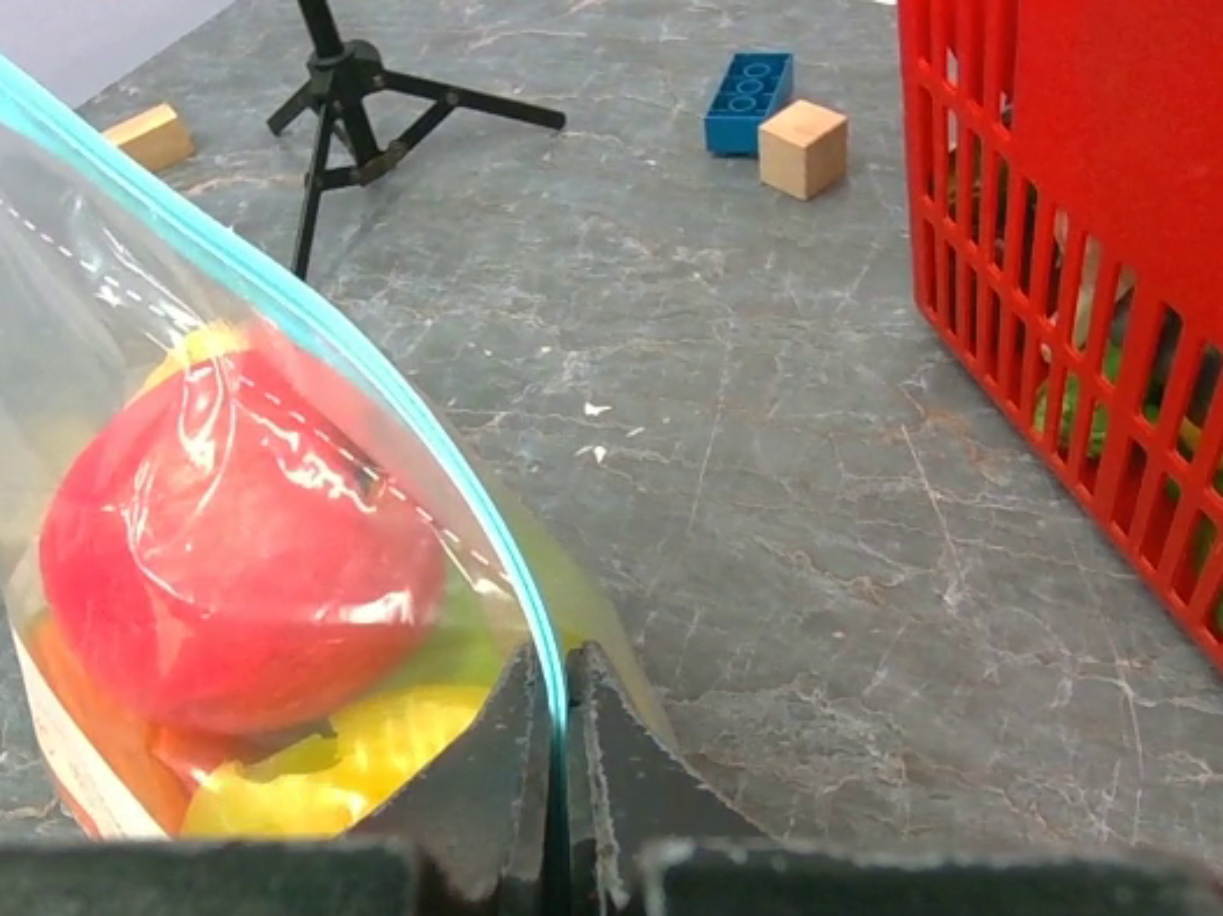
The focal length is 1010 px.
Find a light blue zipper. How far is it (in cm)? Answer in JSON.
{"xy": [24, 108], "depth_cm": 16.8}
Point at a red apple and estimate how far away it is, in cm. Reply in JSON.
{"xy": [245, 561], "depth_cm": 17.5}
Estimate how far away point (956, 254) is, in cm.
35.3
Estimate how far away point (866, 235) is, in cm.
45.4
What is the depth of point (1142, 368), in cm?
26.7
